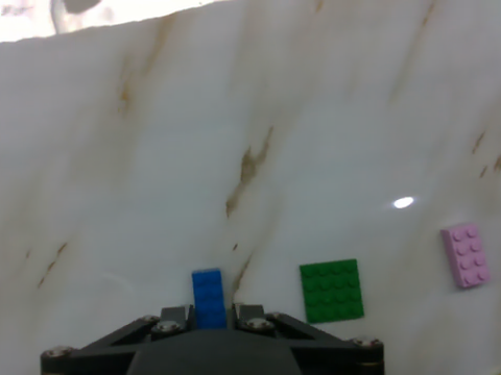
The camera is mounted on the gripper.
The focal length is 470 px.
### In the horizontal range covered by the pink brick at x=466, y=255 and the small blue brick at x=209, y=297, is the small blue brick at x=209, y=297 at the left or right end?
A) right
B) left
B) left

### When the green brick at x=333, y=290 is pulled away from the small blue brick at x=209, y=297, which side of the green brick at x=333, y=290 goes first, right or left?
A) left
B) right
B) right

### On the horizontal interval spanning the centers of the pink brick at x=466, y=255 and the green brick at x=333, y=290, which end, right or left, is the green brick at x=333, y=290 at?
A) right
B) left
B) left

